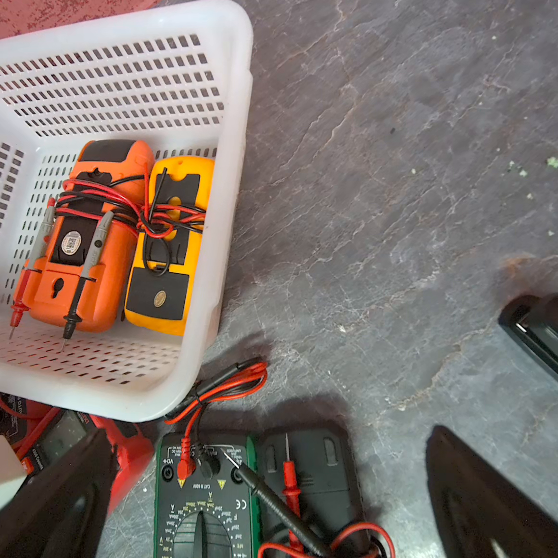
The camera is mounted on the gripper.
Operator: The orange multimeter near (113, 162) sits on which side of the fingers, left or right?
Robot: The orange multimeter near (113, 162)? left.
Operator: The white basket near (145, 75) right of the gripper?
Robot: No.
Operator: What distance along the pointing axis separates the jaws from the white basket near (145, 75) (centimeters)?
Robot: It's 25.0 cm.
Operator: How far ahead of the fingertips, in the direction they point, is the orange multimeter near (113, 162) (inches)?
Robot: About 9.3 in along the axis.
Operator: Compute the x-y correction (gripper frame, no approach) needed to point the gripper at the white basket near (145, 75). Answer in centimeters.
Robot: Go 10.3 cm left and 9.9 cm up.
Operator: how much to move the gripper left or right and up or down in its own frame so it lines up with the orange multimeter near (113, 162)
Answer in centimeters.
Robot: It's 13.8 cm left and 3.4 cm up.
